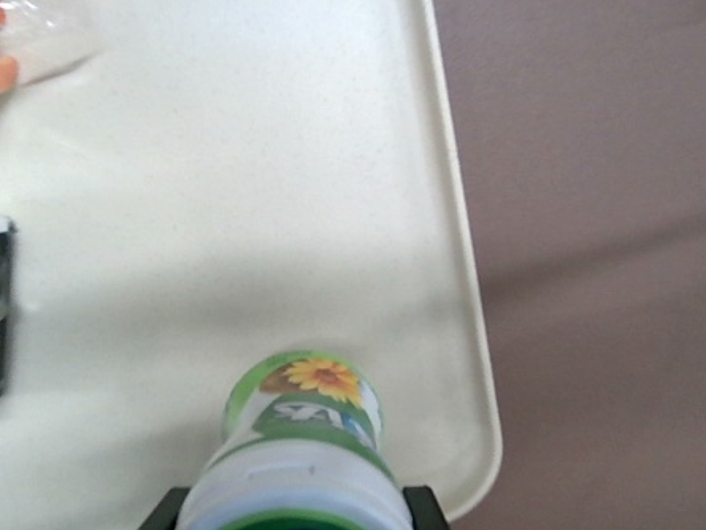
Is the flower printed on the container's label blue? No, it's yellow.
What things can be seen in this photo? A pale tray on a brownish surface, a white and green container with a flower on its label, dark gripper tips, part of a dark object, and part of a clear bag with something orange.
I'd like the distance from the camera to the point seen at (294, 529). Roughly 11.2 cm.
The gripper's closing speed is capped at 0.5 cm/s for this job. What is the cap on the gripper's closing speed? The gripper's closing speed is capped at 0.5 cm/s.
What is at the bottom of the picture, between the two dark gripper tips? A white and green container
